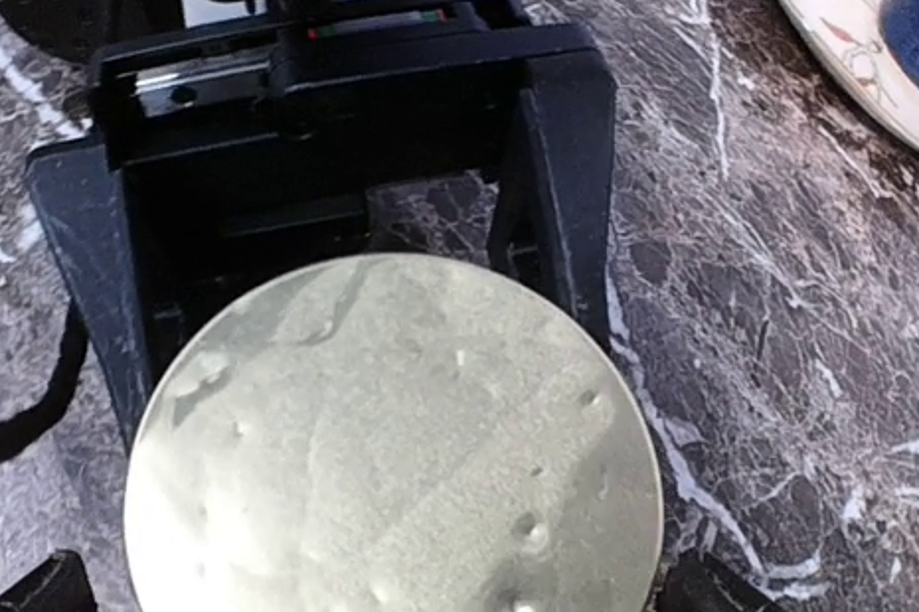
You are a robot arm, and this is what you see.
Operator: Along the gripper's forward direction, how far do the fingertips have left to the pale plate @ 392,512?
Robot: 0.2 inches.
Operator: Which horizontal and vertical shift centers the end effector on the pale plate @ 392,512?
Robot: Right: 0.1 inches, then up: 0.6 inches.
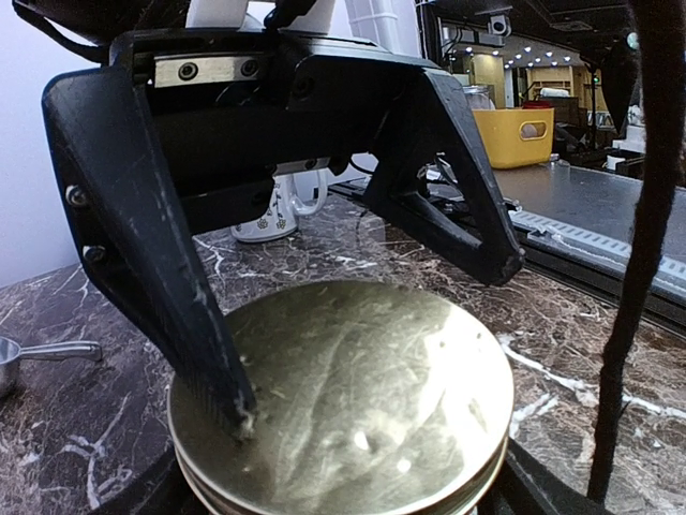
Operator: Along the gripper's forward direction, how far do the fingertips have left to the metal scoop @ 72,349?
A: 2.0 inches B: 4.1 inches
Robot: B
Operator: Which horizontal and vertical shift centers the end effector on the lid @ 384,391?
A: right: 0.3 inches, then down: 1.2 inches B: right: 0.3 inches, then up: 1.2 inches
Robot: B
